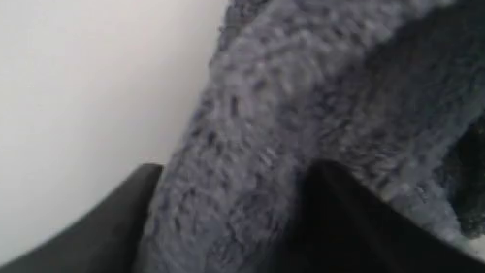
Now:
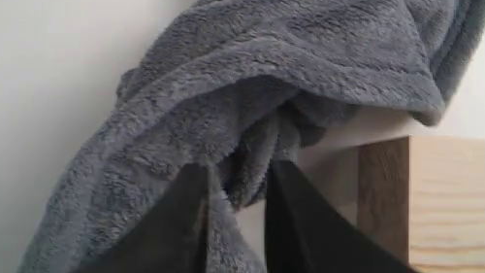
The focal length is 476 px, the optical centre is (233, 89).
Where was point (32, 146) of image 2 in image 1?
[143, 142]
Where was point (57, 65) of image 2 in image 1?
[148, 20]
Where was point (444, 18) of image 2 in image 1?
out of view
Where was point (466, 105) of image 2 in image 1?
out of view
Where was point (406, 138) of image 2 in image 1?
out of view
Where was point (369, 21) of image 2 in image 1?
out of view
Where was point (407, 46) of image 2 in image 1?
out of view
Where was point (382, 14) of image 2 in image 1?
out of view
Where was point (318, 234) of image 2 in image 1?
on the gripper
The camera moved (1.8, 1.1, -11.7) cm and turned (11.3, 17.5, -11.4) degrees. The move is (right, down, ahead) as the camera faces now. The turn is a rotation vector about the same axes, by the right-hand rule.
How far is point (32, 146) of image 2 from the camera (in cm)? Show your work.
Match in image 1: (143, 142)
Lens distortion: small
Corrected for the turn = (143, 142) rotated by (-11.3, -17.5, 11.4) degrees = (-51, 215)
Parallax in x = -51 - 32 = -83 px
Pixels from centre = -51 - 233 = -284 px
Depth = (focal length * move right - pixels from centre * move ahead) / parallax = (476 * 1.8 - (-284) * (-11.7)) / (-83) = (856.8 - 3322.8) / (-83) = -2466 / (-83) = 29.7 cm
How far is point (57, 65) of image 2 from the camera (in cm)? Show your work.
Match in image 1: (148, 20)
Lens distortion: small
Corrected for the turn = (148, 20) rotated by (-11.3, -17.5, 11.4) degrees = (-5, 80)
Parallax in x = -5 - 57 = -62 px
Pixels from centre = -5 - 233 = -238 px
Depth = (focal length * move right - pixels from centre * move ahead) / parallax = (476 * 1.8 - (-238) * (-11.7)) / (-62) = (856.8 - 2784.6) / (-62) = -1927.8 / (-62) = 31.1 cm
